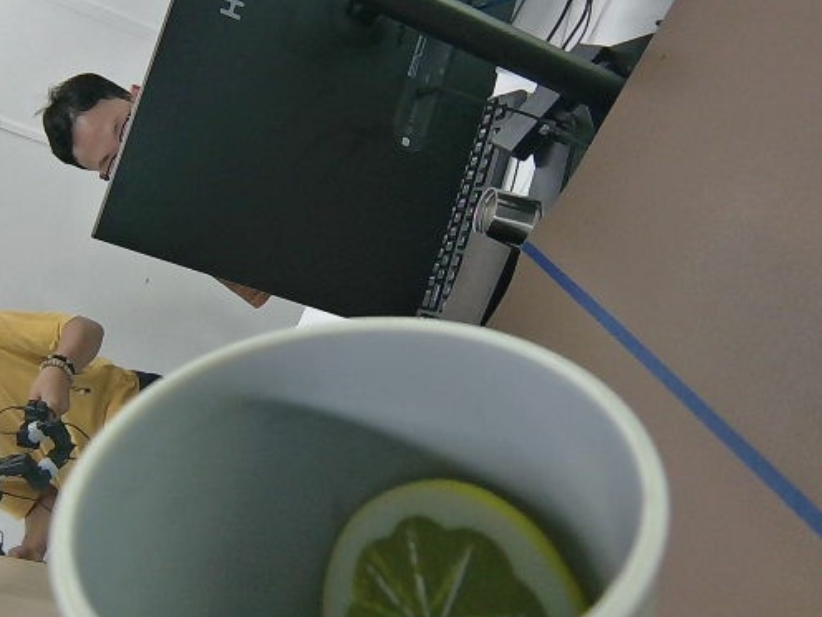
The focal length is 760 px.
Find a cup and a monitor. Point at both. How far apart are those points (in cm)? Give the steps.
Cup: at (207, 503), depth: about 14.7 cm
Monitor: at (292, 160), depth: about 69.0 cm
Gap in the image plane: about 13.7 cm
Depth gap = 69.0 - 14.7 = 54.3 cm
Distance = sqrt(gap in the image plane^2 + depth gap^2) = sqrt(13.7^2 + 54.3^2) = 56.0 cm
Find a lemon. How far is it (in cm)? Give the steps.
Position in the image: (443, 574)
Edge pixels: (328, 570), (567, 570)
Apparent size = 567 - 328 = 239 px
Actual size: about 4.5 cm
Depth = focal length * actual size / apparent size = 760 * 4.5 / 239 = 14.3 cm
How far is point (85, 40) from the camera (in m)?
2.304
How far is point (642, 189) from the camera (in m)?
0.562
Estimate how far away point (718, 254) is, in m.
0.481
